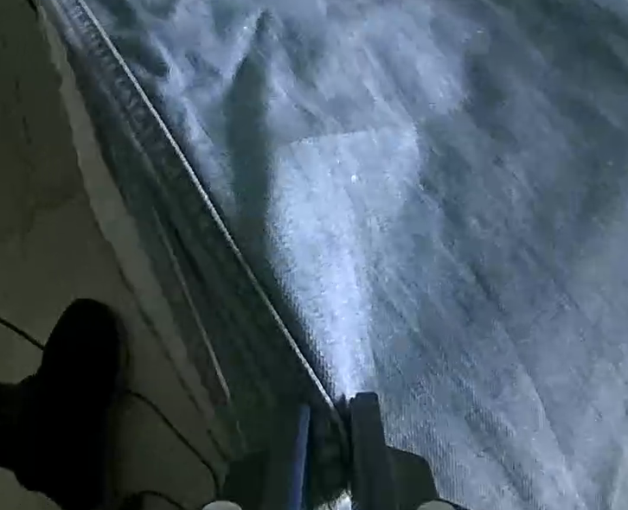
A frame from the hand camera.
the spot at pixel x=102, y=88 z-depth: 6.3in
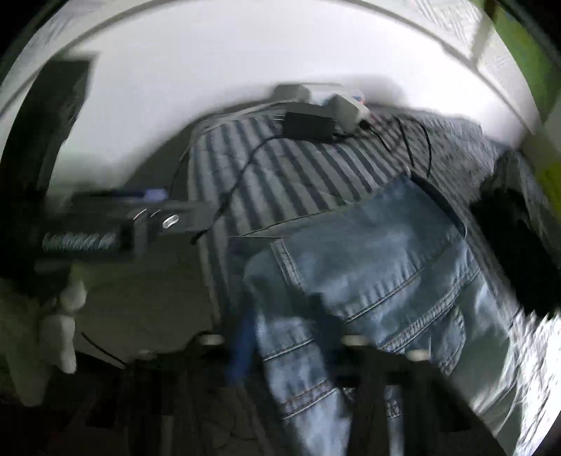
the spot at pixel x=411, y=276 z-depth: 5.6in
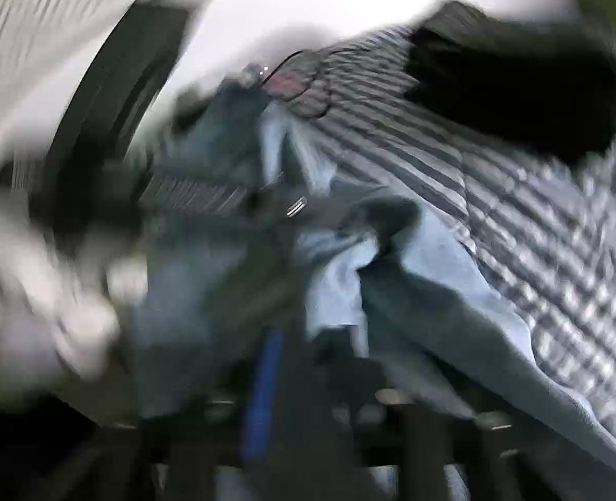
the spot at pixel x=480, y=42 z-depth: 7.8in
